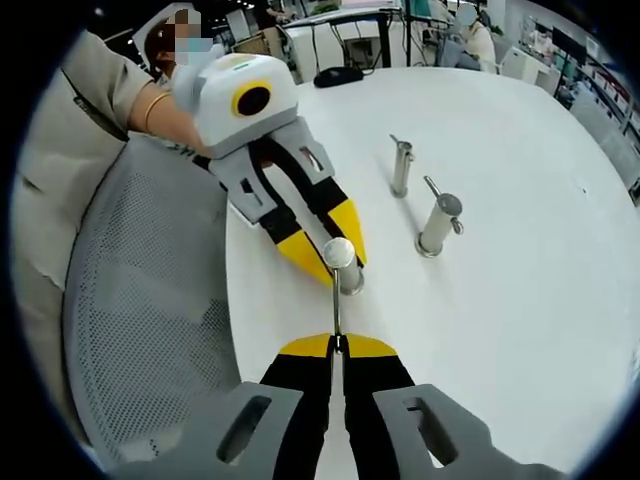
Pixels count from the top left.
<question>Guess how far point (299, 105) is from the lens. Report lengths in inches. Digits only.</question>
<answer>13.3</answer>
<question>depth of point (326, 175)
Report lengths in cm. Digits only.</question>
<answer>15.0</answer>
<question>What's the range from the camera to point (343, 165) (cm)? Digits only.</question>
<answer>24.1</answer>
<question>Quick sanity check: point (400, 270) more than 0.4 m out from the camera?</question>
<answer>No</answer>
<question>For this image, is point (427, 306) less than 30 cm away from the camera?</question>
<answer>Yes</answer>
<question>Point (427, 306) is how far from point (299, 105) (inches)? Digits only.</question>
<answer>15.3</answer>
